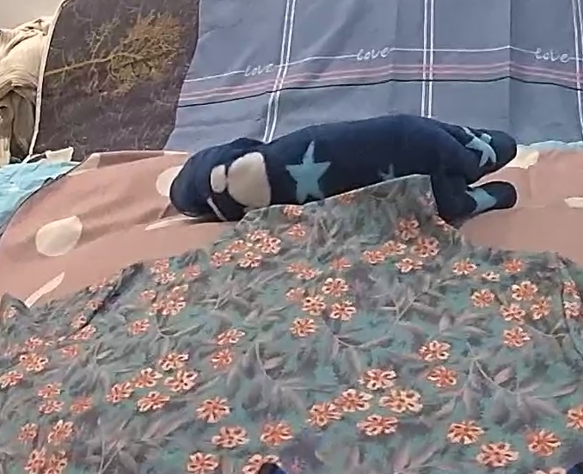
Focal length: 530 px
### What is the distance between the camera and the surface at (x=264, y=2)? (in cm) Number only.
115.1

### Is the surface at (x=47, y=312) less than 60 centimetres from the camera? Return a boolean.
true

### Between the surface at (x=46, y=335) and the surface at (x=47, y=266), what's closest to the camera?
surface at (x=46, y=335)

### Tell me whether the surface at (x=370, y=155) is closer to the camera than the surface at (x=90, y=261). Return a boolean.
true

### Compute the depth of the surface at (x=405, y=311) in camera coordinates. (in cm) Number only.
34.5

